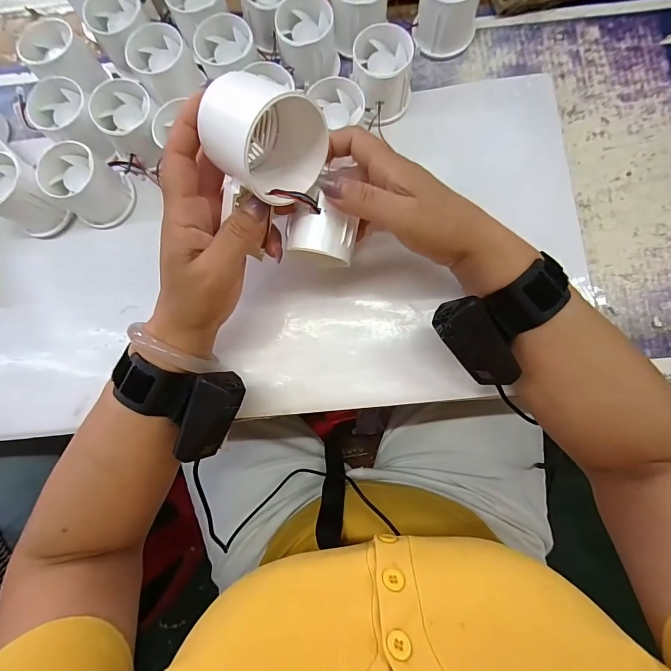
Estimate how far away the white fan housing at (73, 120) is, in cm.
32.4
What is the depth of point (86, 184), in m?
0.293
